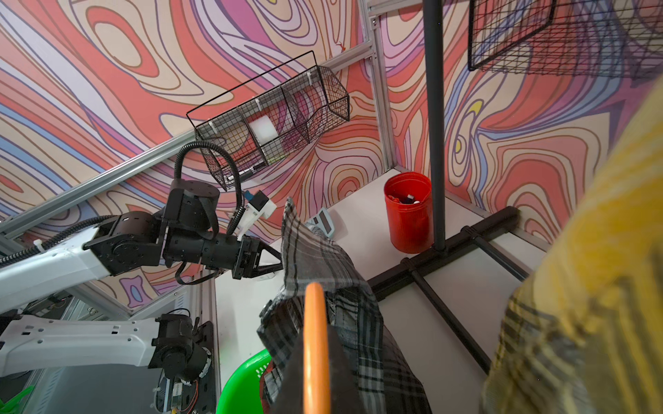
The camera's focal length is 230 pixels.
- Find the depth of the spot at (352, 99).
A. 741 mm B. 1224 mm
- A
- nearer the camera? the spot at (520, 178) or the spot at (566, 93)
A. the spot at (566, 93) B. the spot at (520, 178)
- A
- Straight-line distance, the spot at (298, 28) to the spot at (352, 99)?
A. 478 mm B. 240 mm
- B
